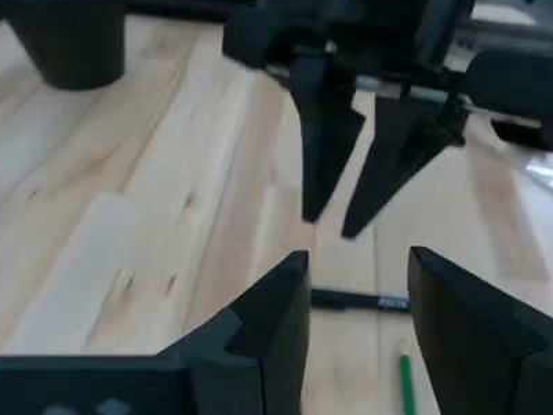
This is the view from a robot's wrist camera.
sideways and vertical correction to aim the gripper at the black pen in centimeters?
left 0.2 centimeters / down 11.3 centimeters
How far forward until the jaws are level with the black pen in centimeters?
15.7 centimeters
